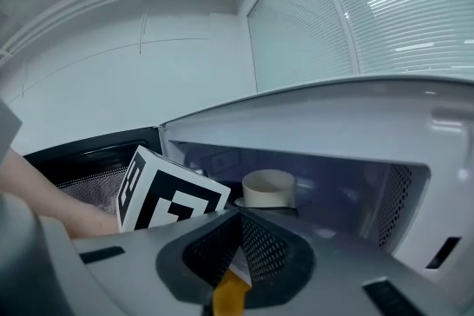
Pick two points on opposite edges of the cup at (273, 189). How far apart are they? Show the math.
Actual size ≈ 7.5 cm
Edge pixels: (243, 189), (294, 189)
Size in pixels = 294 − 243 = 51 px
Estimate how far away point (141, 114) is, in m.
1.379
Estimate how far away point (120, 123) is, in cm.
128.5
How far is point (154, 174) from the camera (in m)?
0.075
